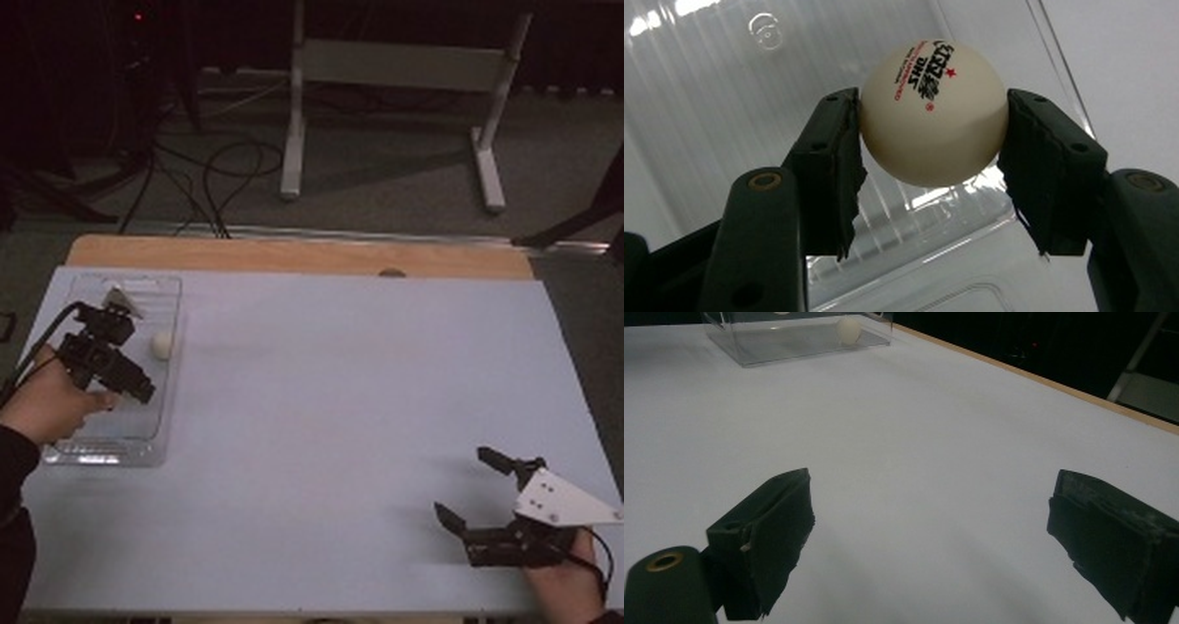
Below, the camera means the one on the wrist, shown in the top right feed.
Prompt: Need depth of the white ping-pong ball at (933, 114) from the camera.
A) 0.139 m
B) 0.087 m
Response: B) 0.087 m

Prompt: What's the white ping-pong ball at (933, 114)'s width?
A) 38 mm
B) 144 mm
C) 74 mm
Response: A) 38 mm

